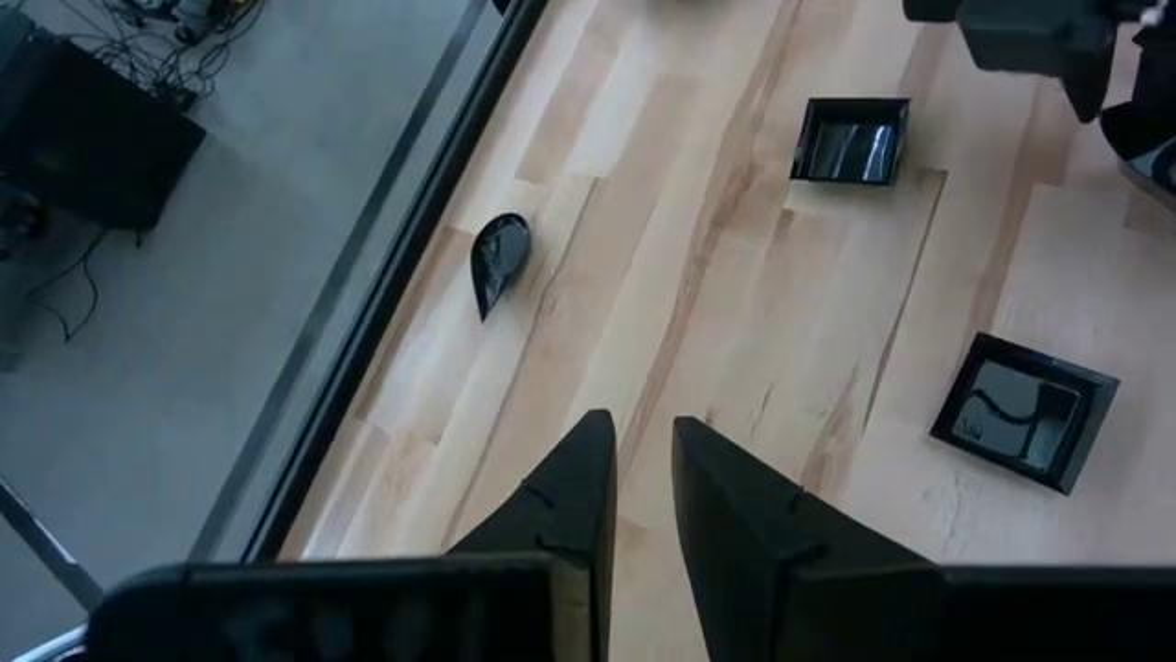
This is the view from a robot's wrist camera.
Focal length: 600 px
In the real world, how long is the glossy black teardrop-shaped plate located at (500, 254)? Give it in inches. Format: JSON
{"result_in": 2.6}
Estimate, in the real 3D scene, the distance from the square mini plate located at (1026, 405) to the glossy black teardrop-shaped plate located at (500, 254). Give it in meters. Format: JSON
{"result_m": 0.344}
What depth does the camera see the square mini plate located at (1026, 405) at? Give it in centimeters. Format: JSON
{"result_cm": 29.5}
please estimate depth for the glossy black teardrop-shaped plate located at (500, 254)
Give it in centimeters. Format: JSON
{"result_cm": 45.7}
